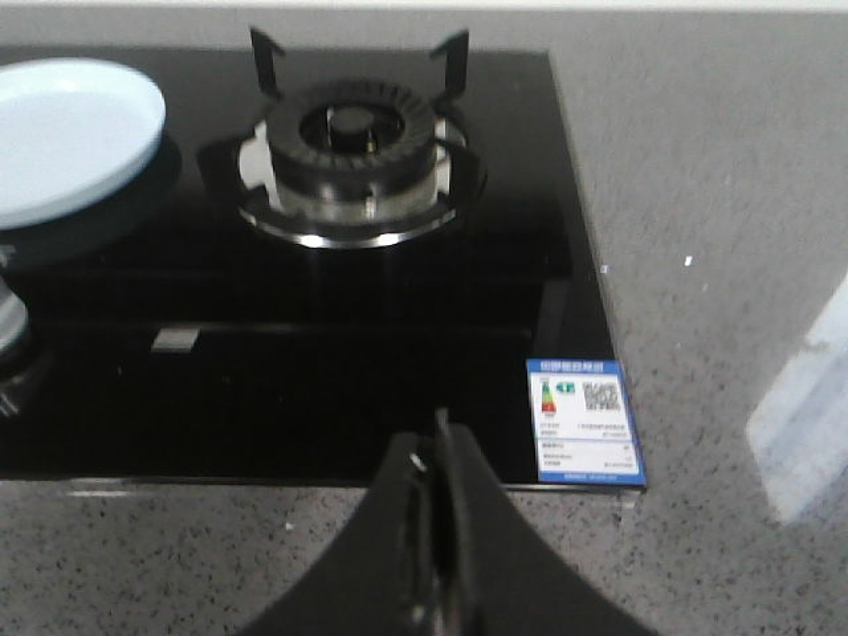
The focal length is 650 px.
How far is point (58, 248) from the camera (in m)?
0.387
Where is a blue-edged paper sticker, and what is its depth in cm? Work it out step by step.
Location: (583, 422)
Edge pixels: (532, 430), (632, 418)
Size in the image = sqrt((632 - 532)^2 + (430 - 418)^2) = 101 px
True size: about 4.7 cm
Depth = focal length * true size / size in the image = 650 * 4.7 / 101 = 30.2 cm
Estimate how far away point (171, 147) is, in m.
0.455
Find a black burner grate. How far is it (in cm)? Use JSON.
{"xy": [359, 131], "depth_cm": 41.1}
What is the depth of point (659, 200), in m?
0.427
